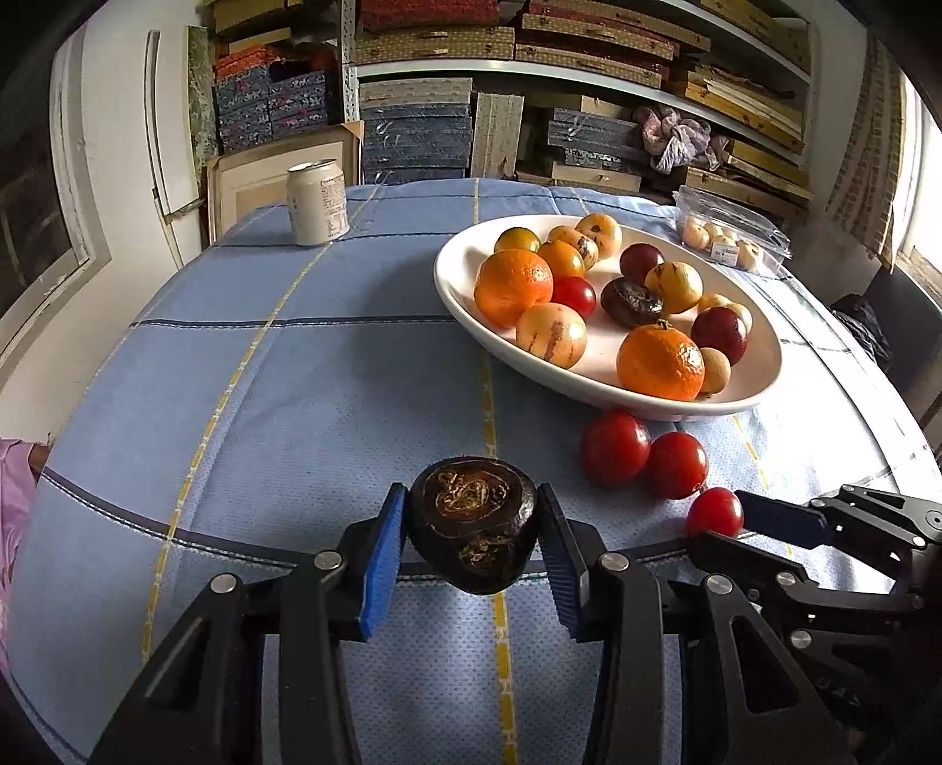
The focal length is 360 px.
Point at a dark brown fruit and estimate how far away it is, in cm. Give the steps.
Pixel: (469, 516)
Edges: (406, 511), (535, 536)
Apparent size = √((535 − 406)² + (536 − 511)²) = 131 px
Physical size ≈ 4.1 cm
Depth = focal length × physical size ÷ apparent size = 360 × 4.1 ÷ 131 = 11.3 cm
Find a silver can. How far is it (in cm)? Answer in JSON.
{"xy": [315, 184], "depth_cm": 28.7}
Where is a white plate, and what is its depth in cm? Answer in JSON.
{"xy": [590, 381], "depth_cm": 14.7}
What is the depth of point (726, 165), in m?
0.890
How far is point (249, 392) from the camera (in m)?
0.188
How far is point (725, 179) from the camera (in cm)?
91.0
